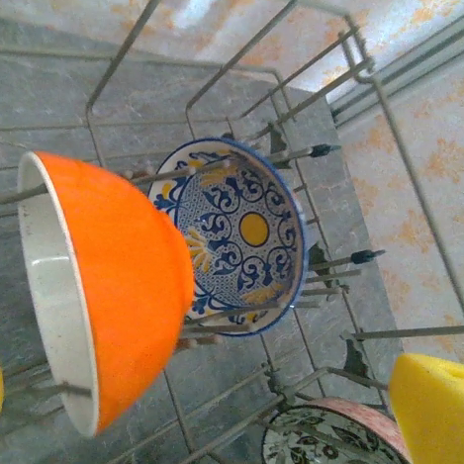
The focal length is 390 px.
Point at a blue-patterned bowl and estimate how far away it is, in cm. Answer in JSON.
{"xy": [236, 213], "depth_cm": 27.5}
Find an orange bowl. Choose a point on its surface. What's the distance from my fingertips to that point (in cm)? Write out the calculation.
Where the fingertips would meet: at (197, 372), depth ≈ 9.3 cm
Orange bowl: at (109, 264), depth ≈ 12.6 cm
Forward = object depth - fingertip depth = 12.6 - 9.3 = 3.3 cm
Right of the fingertips ≈ -2.8 cm
Down from the fingertips ≈ -2.3 cm
Distance = √(forward² + right² + down²) = √(3.3² + (-2.8)² + (-2.3)²) = 4.9 cm
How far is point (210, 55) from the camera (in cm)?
41.0
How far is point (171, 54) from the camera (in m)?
0.39
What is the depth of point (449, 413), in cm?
7.4
